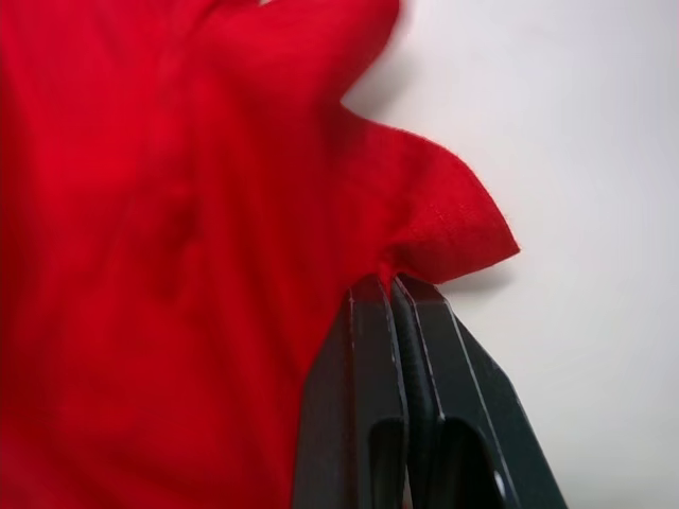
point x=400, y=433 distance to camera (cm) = 6
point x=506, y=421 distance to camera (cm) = 6
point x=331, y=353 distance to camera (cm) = 7
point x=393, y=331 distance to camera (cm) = 7
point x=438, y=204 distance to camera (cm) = 10
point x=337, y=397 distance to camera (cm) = 6
